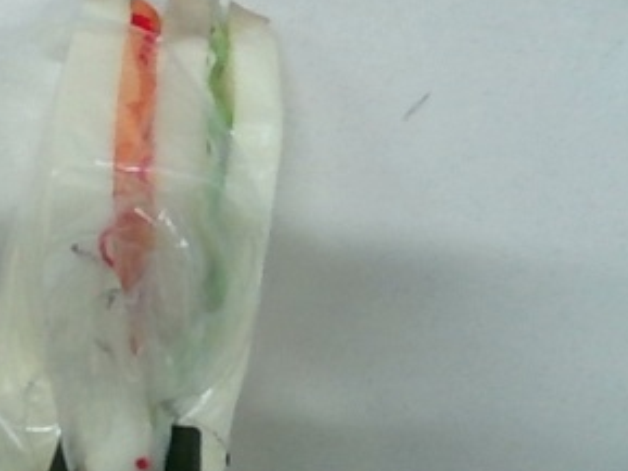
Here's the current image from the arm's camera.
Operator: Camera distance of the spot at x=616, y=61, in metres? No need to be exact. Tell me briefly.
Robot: The spot at x=616, y=61 has a depth from the camera of 0.25 metres.
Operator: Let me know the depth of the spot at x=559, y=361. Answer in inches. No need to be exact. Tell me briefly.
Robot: Seen from the camera, the spot at x=559, y=361 lies at a depth of 10 inches.
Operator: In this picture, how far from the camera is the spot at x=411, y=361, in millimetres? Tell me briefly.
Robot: The spot at x=411, y=361 sits 243 millimetres from the camera.
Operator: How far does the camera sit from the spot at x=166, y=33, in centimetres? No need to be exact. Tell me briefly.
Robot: The distance from the camera to the spot at x=166, y=33 is 19 centimetres.
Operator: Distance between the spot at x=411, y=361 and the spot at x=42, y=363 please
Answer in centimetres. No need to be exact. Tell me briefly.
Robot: The Euclidean distance from the spot at x=411, y=361 to the spot at x=42, y=363 measures 11 centimetres.
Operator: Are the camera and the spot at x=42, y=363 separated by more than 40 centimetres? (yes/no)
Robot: No.
